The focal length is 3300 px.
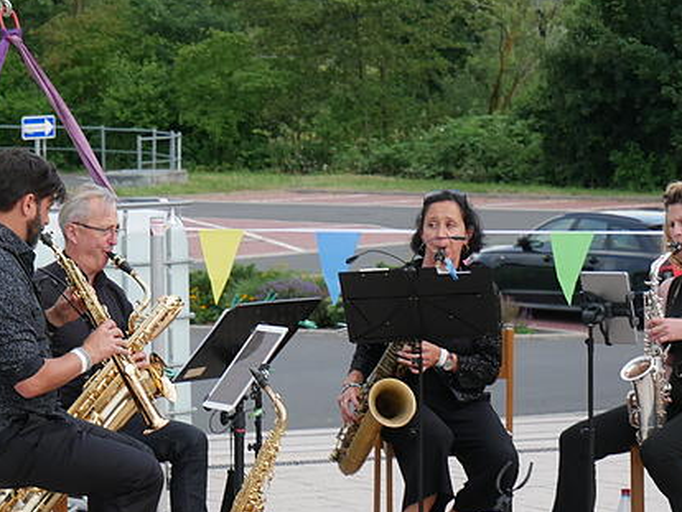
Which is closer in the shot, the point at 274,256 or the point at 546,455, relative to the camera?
the point at 546,455

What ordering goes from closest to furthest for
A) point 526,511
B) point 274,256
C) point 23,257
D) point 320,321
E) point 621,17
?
point 23,257
point 526,511
point 320,321
point 274,256
point 621,17

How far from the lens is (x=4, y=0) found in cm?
1445

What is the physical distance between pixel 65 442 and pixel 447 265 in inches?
85.1

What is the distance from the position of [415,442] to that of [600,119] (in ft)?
207

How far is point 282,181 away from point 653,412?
209ft

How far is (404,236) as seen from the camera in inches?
1675

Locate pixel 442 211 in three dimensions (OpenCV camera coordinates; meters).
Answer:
(0.41, -0.18, 13.25)

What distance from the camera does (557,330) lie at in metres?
34.9

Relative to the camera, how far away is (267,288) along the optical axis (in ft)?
116

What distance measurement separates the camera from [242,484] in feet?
39.7

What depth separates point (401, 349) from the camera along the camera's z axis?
13230 millimetres

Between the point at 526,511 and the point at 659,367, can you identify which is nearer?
the point at 659,367

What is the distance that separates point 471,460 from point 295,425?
9731 mm

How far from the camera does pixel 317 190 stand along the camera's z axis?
72.7 metres

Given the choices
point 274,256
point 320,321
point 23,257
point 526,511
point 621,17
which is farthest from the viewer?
point 621,17

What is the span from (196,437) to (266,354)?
42.6 inches

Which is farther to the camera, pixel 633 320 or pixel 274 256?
pixel 274 256

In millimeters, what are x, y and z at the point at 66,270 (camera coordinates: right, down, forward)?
(-996, 54, 11989)

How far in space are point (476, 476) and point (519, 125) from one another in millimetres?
66556

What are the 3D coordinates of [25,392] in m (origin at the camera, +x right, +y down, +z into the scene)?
(-1.07, 0.46, 11.19)

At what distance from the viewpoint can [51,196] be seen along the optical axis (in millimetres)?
11565

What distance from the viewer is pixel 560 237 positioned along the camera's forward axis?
17665mm
